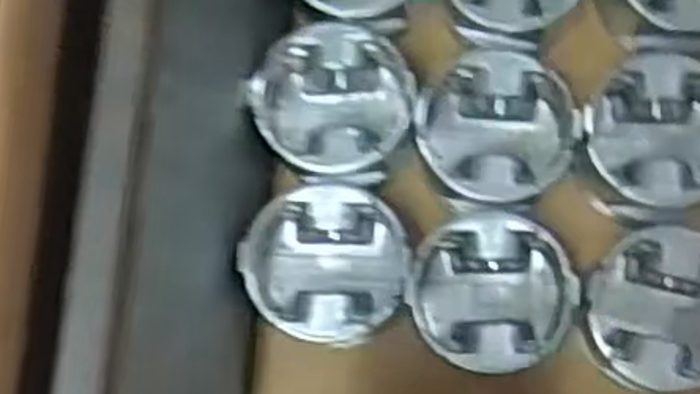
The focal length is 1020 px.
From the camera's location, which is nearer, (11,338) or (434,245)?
(11,338)

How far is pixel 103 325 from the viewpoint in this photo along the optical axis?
44.4cm

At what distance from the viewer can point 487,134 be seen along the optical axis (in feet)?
2.30

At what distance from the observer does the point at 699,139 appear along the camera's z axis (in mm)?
673

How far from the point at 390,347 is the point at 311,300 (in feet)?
0.32

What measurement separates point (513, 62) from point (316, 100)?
14.1cm

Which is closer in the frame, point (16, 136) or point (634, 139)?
point (16, 136)

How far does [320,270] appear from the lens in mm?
685

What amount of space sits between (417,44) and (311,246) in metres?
0.17

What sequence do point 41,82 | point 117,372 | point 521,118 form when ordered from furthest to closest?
point 521,118 > point 41,82 > point 117,372

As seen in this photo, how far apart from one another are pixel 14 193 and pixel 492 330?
0.30 metres

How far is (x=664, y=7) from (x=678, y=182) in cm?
12.8

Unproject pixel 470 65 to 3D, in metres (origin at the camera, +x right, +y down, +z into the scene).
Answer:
(0.080, -0.087, 0.667)

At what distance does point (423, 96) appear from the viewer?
25.60 inches

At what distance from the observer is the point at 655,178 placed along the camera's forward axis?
0.65m

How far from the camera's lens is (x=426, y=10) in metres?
0.73

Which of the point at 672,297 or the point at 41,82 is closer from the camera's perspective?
the point at 41,82

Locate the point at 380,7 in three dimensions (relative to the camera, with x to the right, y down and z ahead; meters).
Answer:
(0.021, -0.128, 0.684)

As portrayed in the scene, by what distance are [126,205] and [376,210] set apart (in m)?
0.23

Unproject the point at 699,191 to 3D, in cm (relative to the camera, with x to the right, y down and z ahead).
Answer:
(22.8, -0.4, 64.8)

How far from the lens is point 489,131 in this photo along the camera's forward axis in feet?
2.30

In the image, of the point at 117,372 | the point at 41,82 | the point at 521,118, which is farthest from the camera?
the point at 521,118

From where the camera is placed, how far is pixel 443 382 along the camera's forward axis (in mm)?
708
